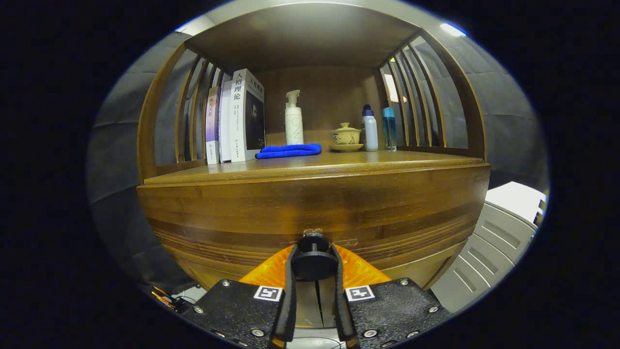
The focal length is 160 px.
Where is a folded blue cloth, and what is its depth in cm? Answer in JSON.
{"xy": [288, 150], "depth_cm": 33.6}
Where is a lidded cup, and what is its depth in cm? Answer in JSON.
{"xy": [346, 135], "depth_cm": 35.7}
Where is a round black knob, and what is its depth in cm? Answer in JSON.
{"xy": [314, 264], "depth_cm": 10.7}
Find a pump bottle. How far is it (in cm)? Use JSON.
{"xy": [293, 118], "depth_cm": 35.6}
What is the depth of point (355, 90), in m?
0.431
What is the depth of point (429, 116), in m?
0.253
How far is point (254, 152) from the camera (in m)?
0.365
